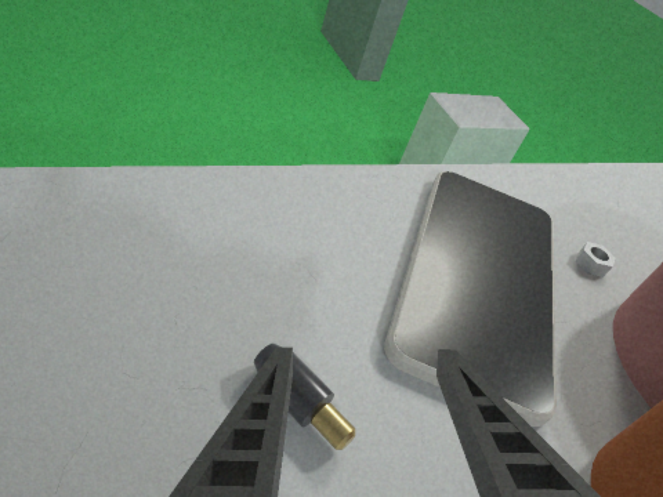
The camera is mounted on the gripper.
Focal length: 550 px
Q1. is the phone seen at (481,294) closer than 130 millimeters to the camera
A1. no

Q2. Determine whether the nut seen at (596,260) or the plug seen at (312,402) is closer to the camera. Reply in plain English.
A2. The plug is nearer.

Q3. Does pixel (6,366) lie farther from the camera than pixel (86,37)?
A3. no

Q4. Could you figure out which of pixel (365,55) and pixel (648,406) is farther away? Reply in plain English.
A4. Pixel (365,55), I'd say.

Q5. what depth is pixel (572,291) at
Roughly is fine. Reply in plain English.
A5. The depth is 272 millimeters.

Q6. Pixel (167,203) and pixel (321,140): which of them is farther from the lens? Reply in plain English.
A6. My answer is pixel (321,140).

